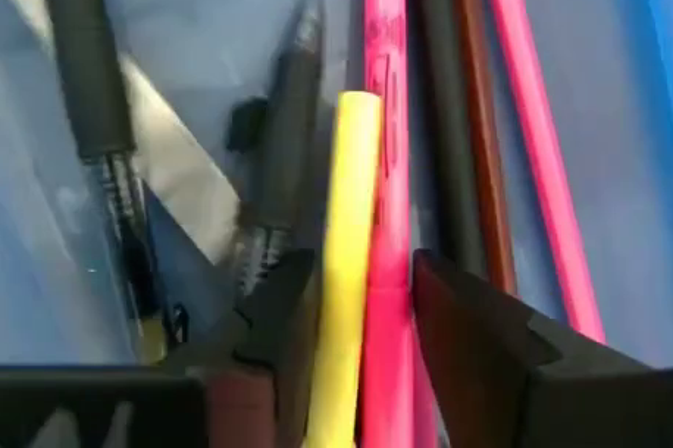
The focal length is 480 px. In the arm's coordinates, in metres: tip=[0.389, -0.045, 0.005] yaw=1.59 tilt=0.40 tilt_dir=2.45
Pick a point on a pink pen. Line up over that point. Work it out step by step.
Pink pen: pixel (387, 94)
Spot straight below the gripper: (362, 266)
Offset right in the image: about 0.002 m
Offset up in the image: about 0.037 m
Image right, in the arm's axes = (cos(yaw), sin(yaw)) = (cos(1.59), sin(1.59)) = (-0.019, 1.000)
Image up, in the arm's axes = (-sin(yaw), cos(yaw)) = (-1.000, -0.019)
Move = offset right * image right + offset up * image up = 0.002 * (-0.019, 1.000) + 0.037 * (-1.000, -0.019) = (-0.037, 0.001) m
Goal = tip + move = (0.389, -0.045) + (-0.037, 0.001) = (0.352, -0.044) m
Length of the move = sqrt((-0.037)^2 + 0.001^2) = 0.037 m
Already lined up (within 0.02 m)? 0.037 >= 0.02, so no
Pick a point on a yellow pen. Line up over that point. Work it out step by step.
Yellow pen: pixel (344, 213)
Spot straight below the gripper: (362, 266)
Offset right in the image: about -0.008 m
Offset up in the image: about 0.013 m
Image right, in the arm's axes = (cos(yaw), sin(yaw)) = (cos(1.59), sin(1.59)) = (-0.019, 1.000)
Image up, in the arm's axes = (-sin(yaw), cos(yaw)) = (-1.000, -0.019)
Move = offset right * image right + offset up * image up = -0.008 * (-0.019, 1.000) + 0.013 * (-1.000, -0.019) = (-0.013, -0.008) m
Goal = tip + move = (0.389, -0.045) + (-0.013, -0.008) = (0.376, -0.053) m
Length of the move = sqrt((-0.013)^2 + (-0.008)^2) = 0.015 m
Already lined up (within 0.02 m)? 0.015 < 0.02, so yes
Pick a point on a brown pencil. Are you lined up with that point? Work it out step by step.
Brown pencil: pixel (487, 171)
Spot straight below the gripper: (362, 266)
Offset right in the image: about 0.027 m
Offset up in the image: about 0.021 m
Image right, in the arm's axes = (cos(yaw), sin(yaw)) = (cos(1.59), sin(1.59)) = (-0.019, 1.000)
Image up, in the arm's axes = (-sin(yaw), cos(yaw)) = (-1.000, -0.019)
Move = offset right * image right + offset up * image up = 0.027 * (-0.019, 1.000) + 0.021 * (-1.000, -0.019) = (-0.022, 0.027) m
Goal = tip + move = (0.389, -0.045) + (-0.022, 0.027) = (0.367, -0.018) m
Length of the move = sqrt((-0.022)^2 + 0.027^2) = 0.035 m
Lined up (within 0.02 m)? 0.035 >= 0.02, so no
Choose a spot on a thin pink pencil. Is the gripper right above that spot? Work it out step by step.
Thin pink pencil: pixel (528, 140)
Spot straight below the gripper: (362, 266)
Offset right in the image: about 0.043 m
Offset up in the image: about 0.029 m
Image right, in the arm's axes = (cos(yaw), sin(yaw)) = (cos(1.59), sin(1.59)) = (-0.019, 1.000)
Image up, in the arm's axes = (-sin(yaw), cos(yaw)) = (-1.000, -0.019)
Move = offset right * image right + offset up * image up = 0.043 * (-0.019, 1.000) + 0.029 * (-1.000, -0.019) = (-0.030, 0.042) m
Goal = tip + move = (0.389, -0.045) + (-0.030, 0.042) = (0.359, -0.003) m
Length of the move = sqrt((-0.030)^2 + 0.042^2) = 0.052 m
Lined up (within 0.02 m)? 0.052 >= 0.02, so no
